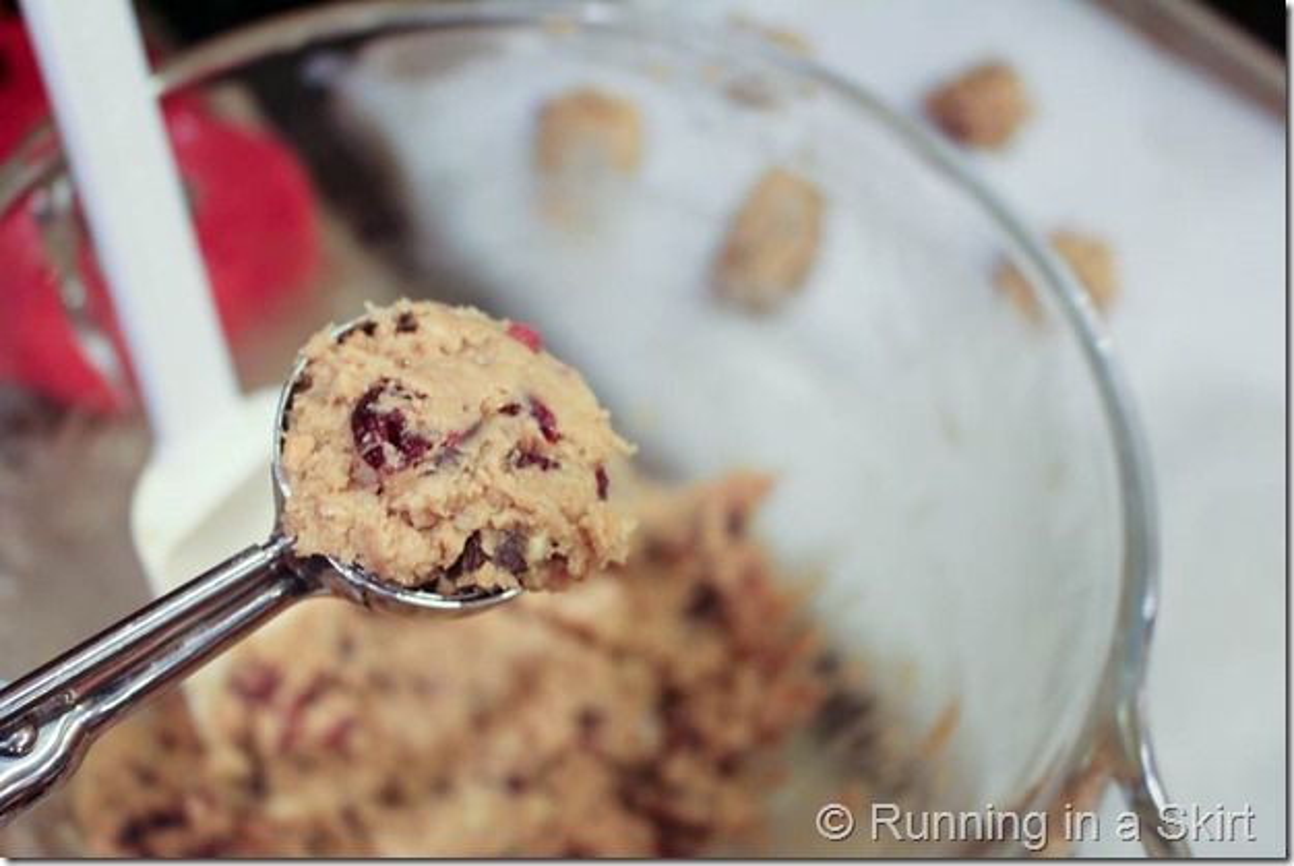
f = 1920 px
> Please give distance of the surface at (555, 466) from the dried cranberry near (385, 428).
0.9in
> For this image, determine the depth of the dried cranberry near (385, 428).
A) 19.0in
B) 9.7in
B
> What's the depth to the surface at (555, 466)?
A) 21.4in
B) 2.2in
C) 10.1in
D) 4.8in
C
> Quick one: depth of the surface at (337, 342)?
A) 22.8in
B) 10.3in
C) 15.3in
B
> what is distance between the surface at (337, 342) and the surface at (542, 377)
A) 1.1in
B) 0.5in
C) 2.3in
D) 4.6in
A
> What depth would a depth sensor at the camera report for the surface at (542, 377)?
A) 20.3in
B) 77.1in
C) 39.5in
D) 10.4in
D
> For this image, determine the depth of the surface at (404, 406).
A) 16.8in
B) 9.8in
C) 49.3in
D) 28.8in
B
